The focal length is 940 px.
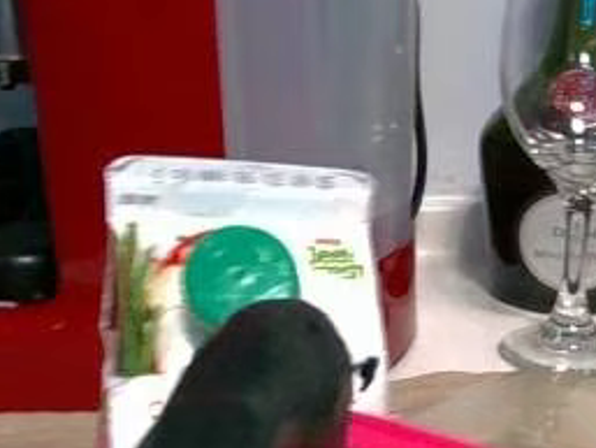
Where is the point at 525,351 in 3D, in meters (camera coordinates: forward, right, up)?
(0.416, 0.103, -0.058)

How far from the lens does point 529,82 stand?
40.8 centimetres

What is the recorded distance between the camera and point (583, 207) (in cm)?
42.3

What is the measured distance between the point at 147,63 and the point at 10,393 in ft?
0.438

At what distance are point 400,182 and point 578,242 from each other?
0.340 ft

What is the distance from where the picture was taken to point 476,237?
557mm

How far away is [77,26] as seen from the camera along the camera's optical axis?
34.7cm

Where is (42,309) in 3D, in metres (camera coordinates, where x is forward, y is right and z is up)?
(0.374, -0.094, -0.033)

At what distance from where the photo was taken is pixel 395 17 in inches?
14.96

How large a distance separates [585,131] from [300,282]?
0.218m

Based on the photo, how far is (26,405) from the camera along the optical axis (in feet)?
1.218

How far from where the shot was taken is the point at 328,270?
23.1cm

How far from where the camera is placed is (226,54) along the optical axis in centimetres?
34.8

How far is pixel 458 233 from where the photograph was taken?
56.3 cm

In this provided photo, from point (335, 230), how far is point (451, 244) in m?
0.338

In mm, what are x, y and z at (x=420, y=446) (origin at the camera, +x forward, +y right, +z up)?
(132, 18, -32)

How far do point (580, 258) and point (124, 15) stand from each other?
238 millimetres

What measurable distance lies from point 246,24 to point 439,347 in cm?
18.1
